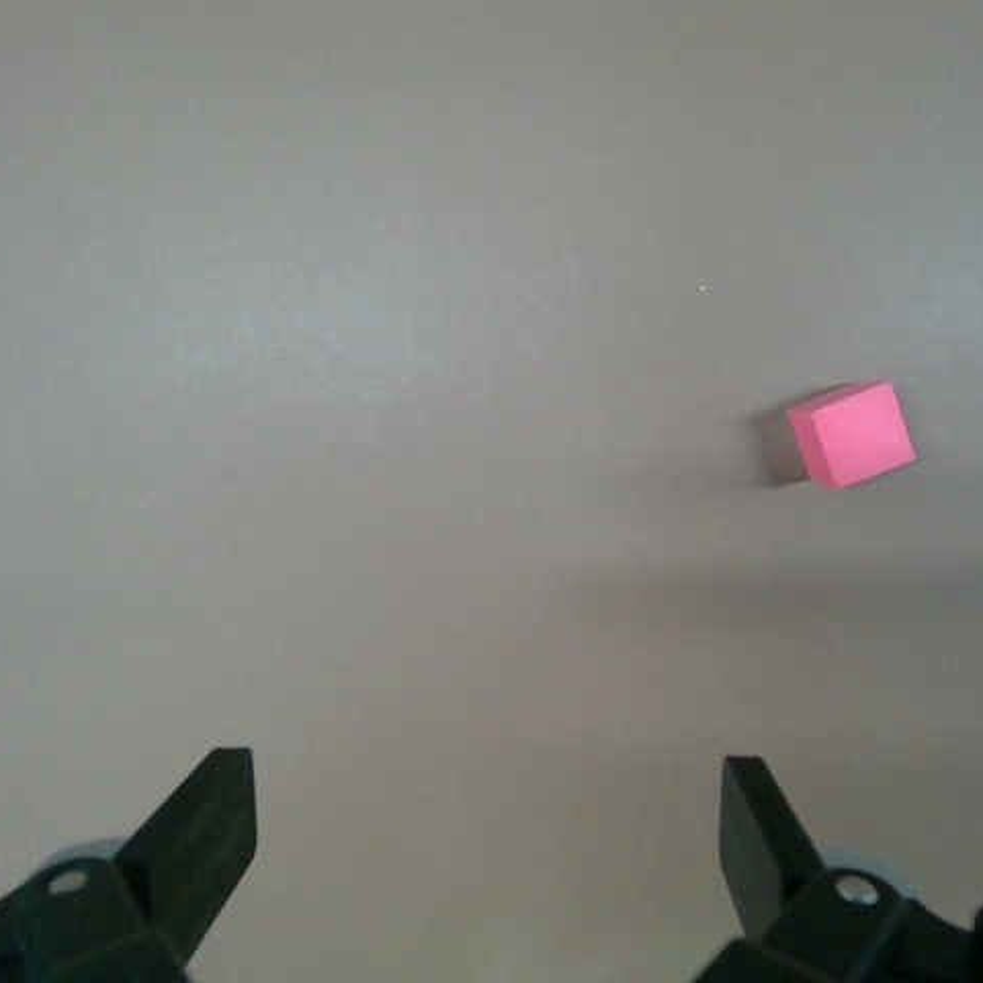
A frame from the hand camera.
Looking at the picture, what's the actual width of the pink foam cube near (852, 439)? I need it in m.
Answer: 0.071
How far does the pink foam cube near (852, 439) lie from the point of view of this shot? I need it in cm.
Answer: 55.9
